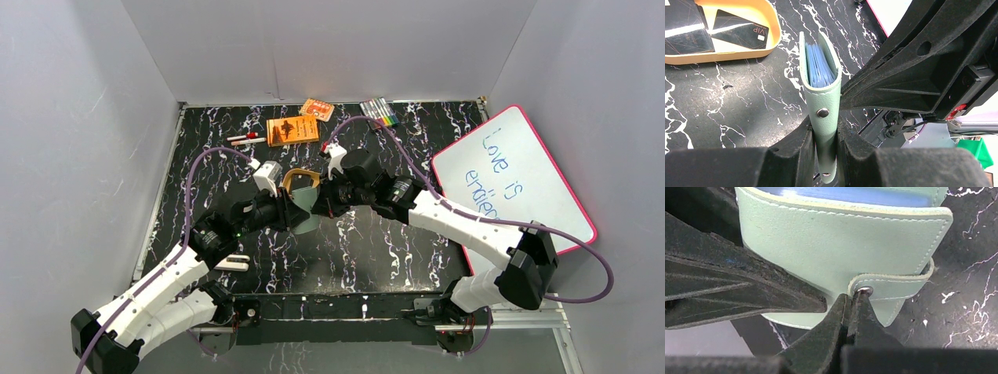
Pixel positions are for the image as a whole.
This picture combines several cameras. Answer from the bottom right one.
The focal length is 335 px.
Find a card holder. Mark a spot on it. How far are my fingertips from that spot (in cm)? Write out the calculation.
Where the fingertips would meet: pixel (851, 300), depth: about 14.9 cm
Card holder: pixel (849, 239), depth: about 11.9 cm
Forward = object depth - fingertip depth = 11.9 - 14.9 = -3.0 cm
Right of the fingertips: about 0.1 cm
Down from the fingertips: about -2.6 cm
Straight-line distance = sqrt(forward^2 + right^2 + down^2) = sqrt((-3.0)^2 + 0.1^2 + (-2.6)^2) = 4.0 cm
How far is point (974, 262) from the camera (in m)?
0.32
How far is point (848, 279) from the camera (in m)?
0.14
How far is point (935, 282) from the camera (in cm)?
33.3
